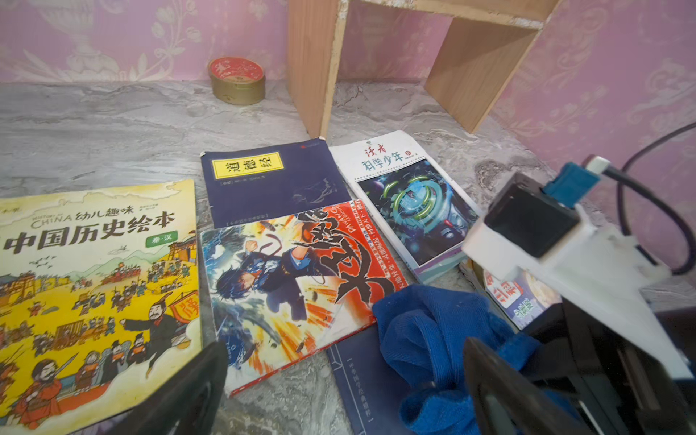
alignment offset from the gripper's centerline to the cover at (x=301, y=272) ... 4.9 cm to the left, 8.9 cm down
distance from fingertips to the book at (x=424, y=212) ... 31.9 cm
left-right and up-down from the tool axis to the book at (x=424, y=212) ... 12.4 cm to the right, 8.4 cm down
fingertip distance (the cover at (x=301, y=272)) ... 18.2 cm
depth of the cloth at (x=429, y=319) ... 18.4 cm
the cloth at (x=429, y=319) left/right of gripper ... Right
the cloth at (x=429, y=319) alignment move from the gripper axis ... 6.3 cm to the right, 6.2 cm down
